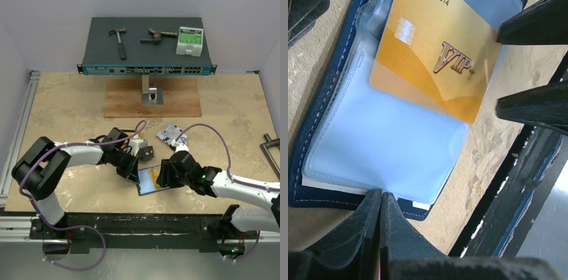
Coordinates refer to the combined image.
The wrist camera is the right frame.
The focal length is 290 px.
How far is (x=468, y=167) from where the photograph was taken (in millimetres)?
216

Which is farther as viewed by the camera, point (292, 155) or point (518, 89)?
point (518, 89)

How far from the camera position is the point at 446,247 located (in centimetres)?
22.8

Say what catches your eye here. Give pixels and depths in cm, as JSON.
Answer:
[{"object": "card holder", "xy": [293, 187], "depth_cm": 10.8}]

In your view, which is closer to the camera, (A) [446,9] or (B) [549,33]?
(A) [446,9]

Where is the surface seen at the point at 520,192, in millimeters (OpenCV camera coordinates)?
(91, 52, 292)

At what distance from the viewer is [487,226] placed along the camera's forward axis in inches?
10.35

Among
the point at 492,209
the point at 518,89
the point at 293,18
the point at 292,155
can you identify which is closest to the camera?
the point at 293,18

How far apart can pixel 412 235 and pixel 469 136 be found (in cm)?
12.6

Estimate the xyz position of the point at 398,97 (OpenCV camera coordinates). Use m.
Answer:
(-0.014, -0.019, 0.130)

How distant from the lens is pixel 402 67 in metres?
0.13

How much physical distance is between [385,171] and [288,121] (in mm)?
54

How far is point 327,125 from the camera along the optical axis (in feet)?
0.36

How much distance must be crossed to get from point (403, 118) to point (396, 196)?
45 mm

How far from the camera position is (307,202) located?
0.379 ft

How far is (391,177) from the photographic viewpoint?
0.483ft

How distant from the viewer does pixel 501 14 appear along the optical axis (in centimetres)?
16.8

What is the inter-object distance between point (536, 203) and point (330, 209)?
0.26 m
